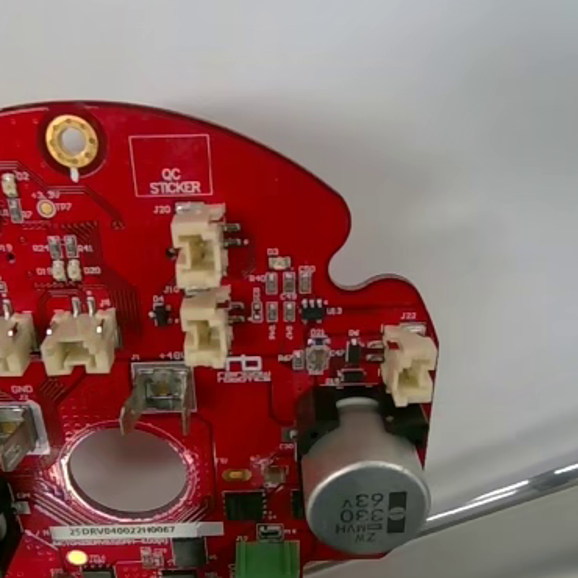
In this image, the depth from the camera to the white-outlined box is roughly 3 inches.
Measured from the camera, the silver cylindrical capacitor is 4 inches away.
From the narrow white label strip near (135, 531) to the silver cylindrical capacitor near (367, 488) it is 2 inches.
